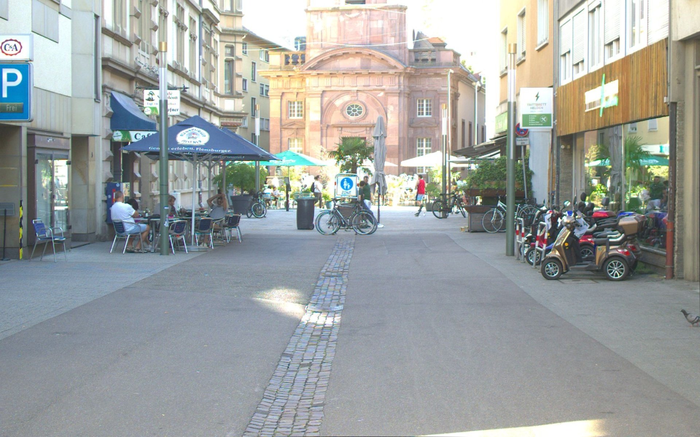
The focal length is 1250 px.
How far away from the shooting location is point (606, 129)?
2592 centimetres

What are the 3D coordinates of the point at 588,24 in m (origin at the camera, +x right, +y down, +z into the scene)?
(5.53, -4.32, 28.70)

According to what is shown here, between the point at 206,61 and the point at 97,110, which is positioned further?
the point at 206,61

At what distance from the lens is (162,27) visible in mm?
38010

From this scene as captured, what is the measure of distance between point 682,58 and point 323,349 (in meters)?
9.75

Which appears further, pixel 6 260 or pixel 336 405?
pixel 6 260

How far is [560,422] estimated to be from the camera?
831 centimetres

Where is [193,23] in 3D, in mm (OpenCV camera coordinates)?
(-5492, -6731, 44434)

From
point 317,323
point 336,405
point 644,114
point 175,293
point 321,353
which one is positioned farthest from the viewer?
point 644,114

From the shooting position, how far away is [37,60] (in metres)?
21.7

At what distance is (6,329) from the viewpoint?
13.0 m

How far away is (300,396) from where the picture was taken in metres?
9.51

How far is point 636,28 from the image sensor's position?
910 inches

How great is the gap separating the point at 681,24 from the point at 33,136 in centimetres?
1215

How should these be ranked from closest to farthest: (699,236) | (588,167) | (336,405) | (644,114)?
1. (336,405)
2. (699,236)
3. (644,114)
4. (588,167)

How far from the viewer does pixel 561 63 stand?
33177 millimetres

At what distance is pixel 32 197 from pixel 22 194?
0.20 m

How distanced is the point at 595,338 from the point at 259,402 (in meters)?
4.90

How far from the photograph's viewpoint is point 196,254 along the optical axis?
85.8 feet

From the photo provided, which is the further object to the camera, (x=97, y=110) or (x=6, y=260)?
(x=97, y=110)

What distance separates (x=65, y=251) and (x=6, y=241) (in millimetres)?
1454

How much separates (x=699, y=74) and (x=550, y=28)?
16246 millimetres

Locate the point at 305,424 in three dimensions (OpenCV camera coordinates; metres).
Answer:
(-0.28, 1.40, 8.39)
